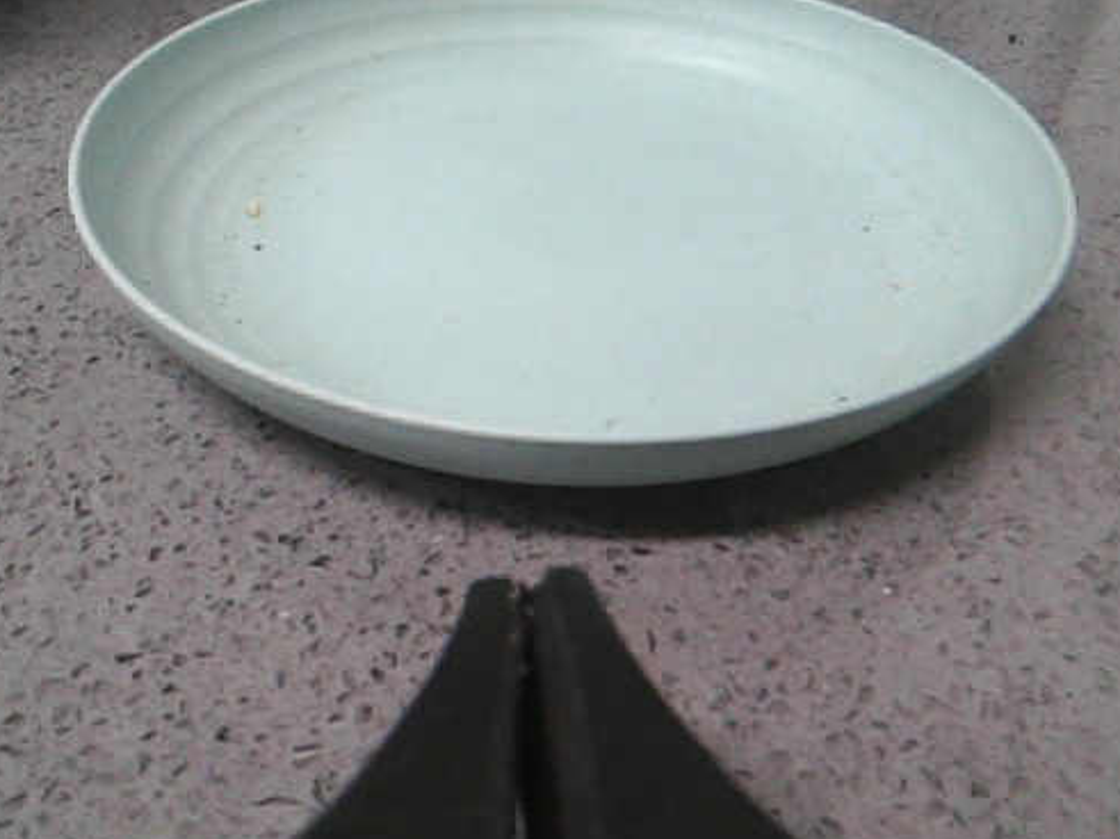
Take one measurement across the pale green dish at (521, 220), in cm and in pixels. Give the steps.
True span ≈ 18.5 cm
Edge pixels: (72, 196), (1070, 249)
Apparent span = √((1070 - 72)² + (249 - 196)²) = 999 px
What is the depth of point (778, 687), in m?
0.164
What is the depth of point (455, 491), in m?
0.193
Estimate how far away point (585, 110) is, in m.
0.299
